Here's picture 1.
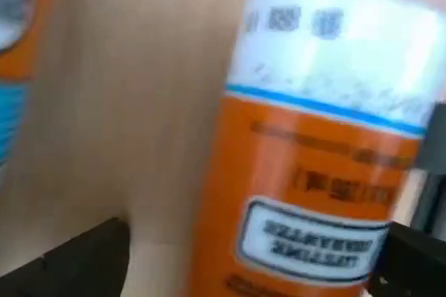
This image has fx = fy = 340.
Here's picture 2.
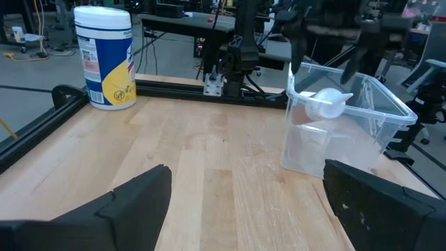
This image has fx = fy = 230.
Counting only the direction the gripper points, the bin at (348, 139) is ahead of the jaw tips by 23.7 cm.
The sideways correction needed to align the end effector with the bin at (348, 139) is 18.8 cm right.
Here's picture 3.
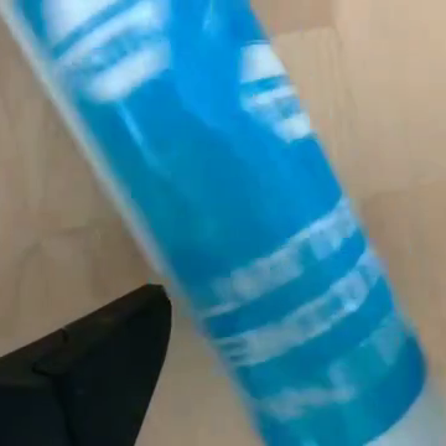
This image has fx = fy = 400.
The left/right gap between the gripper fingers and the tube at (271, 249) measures 1.1 cm left.
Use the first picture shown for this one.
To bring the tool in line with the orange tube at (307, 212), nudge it right.
